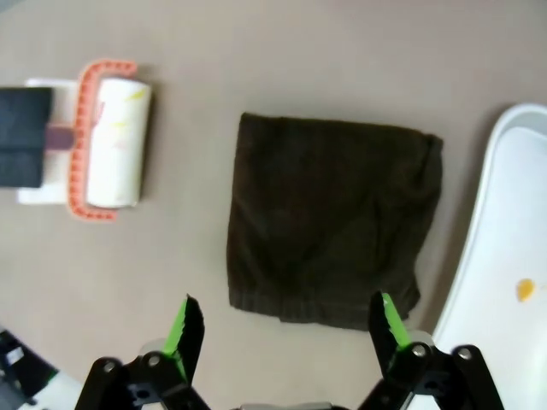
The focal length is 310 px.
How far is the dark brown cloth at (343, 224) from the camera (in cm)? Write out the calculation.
Real span ≈ 15.4 cm
Endpoints: (230, 214), (426, 232)
Span in the image = √((426 − 230)² + (232 − 214)²) = 197 px
Distance = focal length × real span ÷ span in the image = 310 × 15.4 ÷ 197 = 24.2 cm
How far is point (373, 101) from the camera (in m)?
0.219
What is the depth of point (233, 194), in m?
0.252
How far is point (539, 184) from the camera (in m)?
0.191
